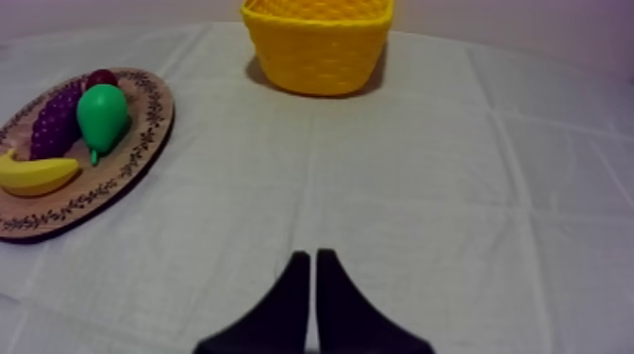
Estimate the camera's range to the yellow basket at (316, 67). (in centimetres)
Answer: 40.3 cm
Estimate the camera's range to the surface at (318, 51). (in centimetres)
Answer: 38.5 cm
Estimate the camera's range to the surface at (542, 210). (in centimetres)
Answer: 33.2 cm
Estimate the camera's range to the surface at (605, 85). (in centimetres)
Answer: 55.5 cm
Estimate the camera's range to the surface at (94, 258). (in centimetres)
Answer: 27.3 cm
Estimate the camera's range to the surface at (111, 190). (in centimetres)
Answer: 31.5 cm
